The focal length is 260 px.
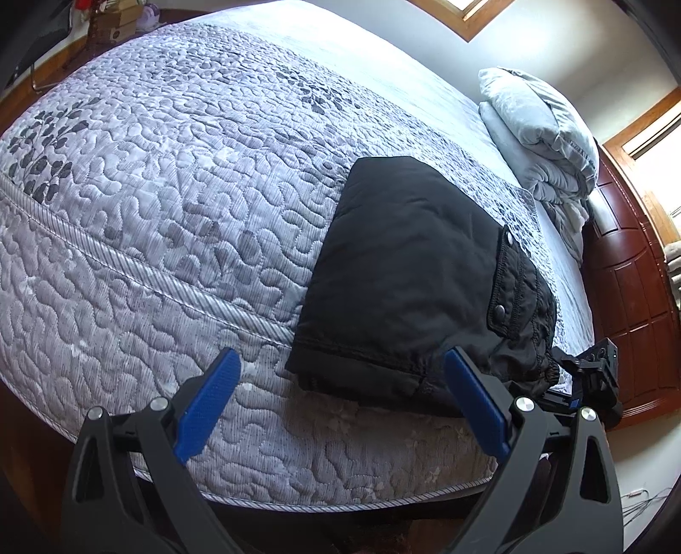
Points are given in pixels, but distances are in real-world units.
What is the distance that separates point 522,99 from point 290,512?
1.432 m

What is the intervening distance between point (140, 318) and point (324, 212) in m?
0.202

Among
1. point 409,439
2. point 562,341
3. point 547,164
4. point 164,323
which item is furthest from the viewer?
point 547,164

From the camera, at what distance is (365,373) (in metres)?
0.167

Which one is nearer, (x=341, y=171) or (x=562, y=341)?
(x=341, y=171)

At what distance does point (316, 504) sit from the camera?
16.8 centimetres

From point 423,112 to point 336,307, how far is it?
2.398ft

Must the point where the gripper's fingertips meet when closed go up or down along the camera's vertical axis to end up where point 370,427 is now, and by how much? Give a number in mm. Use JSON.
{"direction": "down", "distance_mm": 89}

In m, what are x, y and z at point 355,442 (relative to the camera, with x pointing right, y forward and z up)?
(0.012, 0.200, -0.133)

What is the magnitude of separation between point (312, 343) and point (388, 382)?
0.189 ft

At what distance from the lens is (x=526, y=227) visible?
631 mm

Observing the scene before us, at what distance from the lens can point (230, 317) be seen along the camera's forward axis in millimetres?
189

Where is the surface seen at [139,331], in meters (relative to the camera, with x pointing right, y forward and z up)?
(-0.145, 0.149, -0.032)

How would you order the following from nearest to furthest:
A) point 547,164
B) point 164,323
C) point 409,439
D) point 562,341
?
point 164,323 < point 409,439 < point 562,341 < point 547,164

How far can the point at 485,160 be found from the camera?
70.5 cm

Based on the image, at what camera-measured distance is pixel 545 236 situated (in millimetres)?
718

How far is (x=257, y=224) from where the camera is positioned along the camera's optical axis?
222 mm

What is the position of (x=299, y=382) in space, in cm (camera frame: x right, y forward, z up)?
(-3.1, 18.9, -7.2)

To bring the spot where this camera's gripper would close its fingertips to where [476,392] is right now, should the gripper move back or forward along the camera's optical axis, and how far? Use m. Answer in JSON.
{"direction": "back", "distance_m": 0.044}

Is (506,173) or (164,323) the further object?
(506,173)

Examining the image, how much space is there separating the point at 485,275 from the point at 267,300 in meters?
0.201

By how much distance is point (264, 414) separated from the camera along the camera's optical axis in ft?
0.576

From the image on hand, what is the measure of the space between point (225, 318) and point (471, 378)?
169mm

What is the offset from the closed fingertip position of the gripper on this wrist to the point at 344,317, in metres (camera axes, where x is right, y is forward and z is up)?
(0.003, 0.047, 0.014)

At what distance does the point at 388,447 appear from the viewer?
0.212 m

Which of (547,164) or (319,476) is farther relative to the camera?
(547,164)

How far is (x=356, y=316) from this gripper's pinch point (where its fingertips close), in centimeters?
5.0
